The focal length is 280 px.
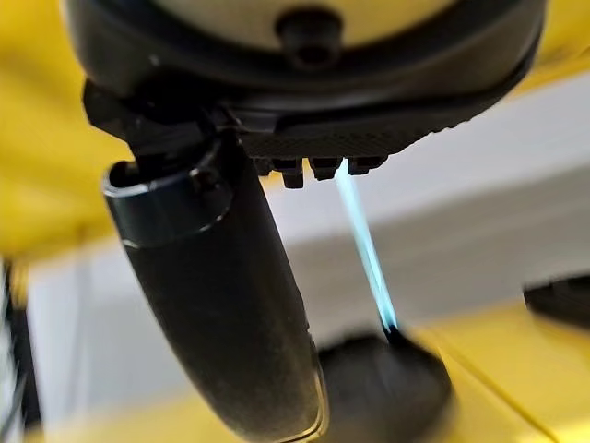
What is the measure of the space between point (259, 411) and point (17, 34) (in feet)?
1.028

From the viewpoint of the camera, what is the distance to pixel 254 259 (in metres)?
0.069

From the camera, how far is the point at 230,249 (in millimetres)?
64

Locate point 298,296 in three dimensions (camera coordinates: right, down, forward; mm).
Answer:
(1, 21, 88)

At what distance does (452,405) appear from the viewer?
232mm

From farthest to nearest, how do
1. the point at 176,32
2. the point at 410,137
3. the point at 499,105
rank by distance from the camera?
the point at 499,105 → the point at 410,137 → the point at 176,32

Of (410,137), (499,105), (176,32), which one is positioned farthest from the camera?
(499,105)

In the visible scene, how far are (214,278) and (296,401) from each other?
5.3cm

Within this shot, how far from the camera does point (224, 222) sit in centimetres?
6.2

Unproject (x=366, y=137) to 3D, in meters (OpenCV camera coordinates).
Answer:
(0.017, -0.021, 0.064)

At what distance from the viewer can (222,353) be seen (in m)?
0.074

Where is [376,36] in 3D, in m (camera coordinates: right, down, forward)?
(0.013, -0.032, 0.046)

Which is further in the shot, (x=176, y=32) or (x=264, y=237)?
(x=264, y=237)

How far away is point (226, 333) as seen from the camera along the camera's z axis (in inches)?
2.81

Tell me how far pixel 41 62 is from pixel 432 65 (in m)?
0.321

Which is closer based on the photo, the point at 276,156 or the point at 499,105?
the point at 276,156

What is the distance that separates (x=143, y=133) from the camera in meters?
0.056

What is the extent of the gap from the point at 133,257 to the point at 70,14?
1.82 inches

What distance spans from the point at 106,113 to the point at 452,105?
0.225 ft

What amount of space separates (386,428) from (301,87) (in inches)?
9.46

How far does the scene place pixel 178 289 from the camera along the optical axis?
0.215 ft

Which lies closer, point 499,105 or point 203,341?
point 203,341

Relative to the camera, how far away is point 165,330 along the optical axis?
0.073 metres
